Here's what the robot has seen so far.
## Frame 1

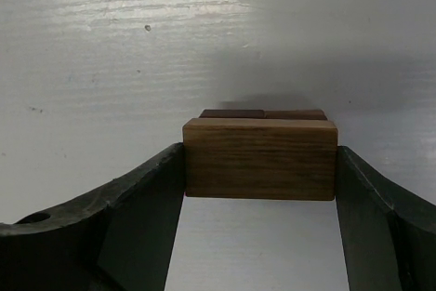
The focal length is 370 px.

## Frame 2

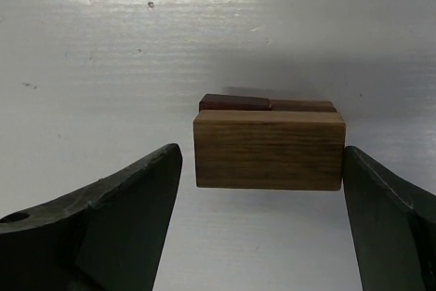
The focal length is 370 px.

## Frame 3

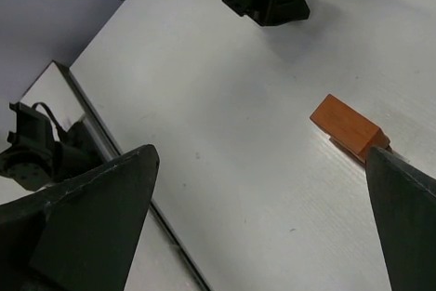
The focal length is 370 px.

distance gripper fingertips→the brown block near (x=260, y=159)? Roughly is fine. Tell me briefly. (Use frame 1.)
The gap from the gripper tips to the brown block near (x=260, y=159) is around 1 centimeter.
